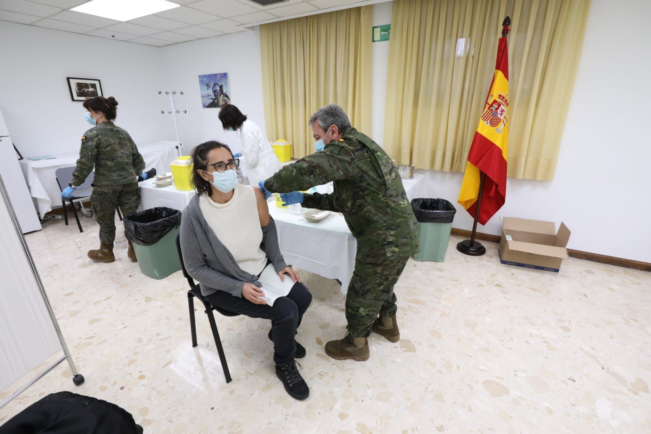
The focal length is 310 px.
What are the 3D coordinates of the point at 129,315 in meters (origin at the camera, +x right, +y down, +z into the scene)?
(-1.40, 0.70, 2.18)

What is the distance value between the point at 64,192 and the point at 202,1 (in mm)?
2281

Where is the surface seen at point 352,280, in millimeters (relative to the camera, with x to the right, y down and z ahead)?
(150, 358, 1719)

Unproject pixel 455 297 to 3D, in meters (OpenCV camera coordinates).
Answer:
(1.01, 0.63, 2.38)

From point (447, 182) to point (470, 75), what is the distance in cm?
107

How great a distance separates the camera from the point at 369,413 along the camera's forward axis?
59.0 inches

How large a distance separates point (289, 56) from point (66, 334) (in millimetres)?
3583

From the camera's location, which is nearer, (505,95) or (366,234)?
(366,234)

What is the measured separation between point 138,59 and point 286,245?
497 cm

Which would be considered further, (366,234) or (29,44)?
(29,44)

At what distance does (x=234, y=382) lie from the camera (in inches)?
65.6

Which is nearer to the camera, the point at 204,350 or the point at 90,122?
the point at 204,350

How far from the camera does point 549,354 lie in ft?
6.03

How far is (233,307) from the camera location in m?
1.51

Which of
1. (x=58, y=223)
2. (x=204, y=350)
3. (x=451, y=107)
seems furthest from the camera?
(x=58, y=223)

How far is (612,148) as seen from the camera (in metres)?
2.63

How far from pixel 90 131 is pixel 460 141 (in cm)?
339

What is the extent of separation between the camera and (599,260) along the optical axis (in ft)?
9.52

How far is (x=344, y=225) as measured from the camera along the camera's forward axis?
1955 mm

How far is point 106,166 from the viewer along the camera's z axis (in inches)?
104

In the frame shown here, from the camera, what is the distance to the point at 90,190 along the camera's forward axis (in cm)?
393

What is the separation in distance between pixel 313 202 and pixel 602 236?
288 cm

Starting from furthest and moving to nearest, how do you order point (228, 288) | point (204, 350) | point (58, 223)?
point (58, 223) > point (204, 350) > point (228, 288)
